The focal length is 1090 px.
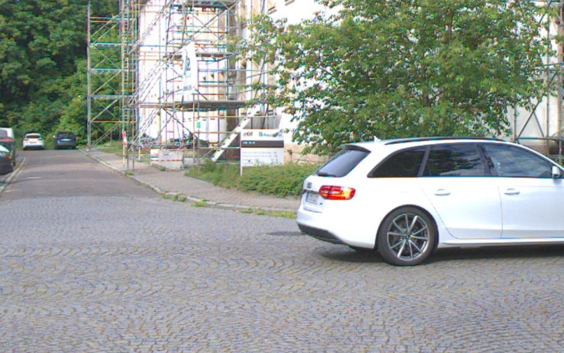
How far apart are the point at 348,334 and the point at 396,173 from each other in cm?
437

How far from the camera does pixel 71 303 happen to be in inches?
389

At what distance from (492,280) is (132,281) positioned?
3.67 metres

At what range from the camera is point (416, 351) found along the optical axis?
7.64 m

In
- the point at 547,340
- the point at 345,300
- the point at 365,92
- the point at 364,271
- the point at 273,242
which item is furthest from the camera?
the point at 365,92

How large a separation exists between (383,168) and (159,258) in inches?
112

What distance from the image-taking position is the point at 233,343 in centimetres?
790

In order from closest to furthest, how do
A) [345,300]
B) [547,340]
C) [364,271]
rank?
[547,340]
[345,300]
[364,271]

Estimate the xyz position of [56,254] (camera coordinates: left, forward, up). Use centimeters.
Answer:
(270, 1353, -89)

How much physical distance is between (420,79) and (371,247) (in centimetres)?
1534

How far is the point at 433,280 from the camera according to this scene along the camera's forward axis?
1124 cm

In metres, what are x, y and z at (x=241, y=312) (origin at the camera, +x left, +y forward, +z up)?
(0.33, 9.22, -1.08)

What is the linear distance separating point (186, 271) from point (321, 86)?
1779cm

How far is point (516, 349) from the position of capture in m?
7.72

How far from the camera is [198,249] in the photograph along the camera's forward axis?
13903 mm

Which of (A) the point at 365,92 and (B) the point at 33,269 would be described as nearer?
(B) the point at 33,269

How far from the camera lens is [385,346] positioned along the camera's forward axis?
25.4 ft

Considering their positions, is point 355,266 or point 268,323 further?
point 355,266

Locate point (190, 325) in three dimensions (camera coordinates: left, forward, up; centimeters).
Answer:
(69, 855, -110)

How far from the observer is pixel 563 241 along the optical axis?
42.3 ft

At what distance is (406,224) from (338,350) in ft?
16.1

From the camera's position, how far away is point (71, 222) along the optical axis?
1869cm

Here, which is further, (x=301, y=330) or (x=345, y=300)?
(x=345, y=300)
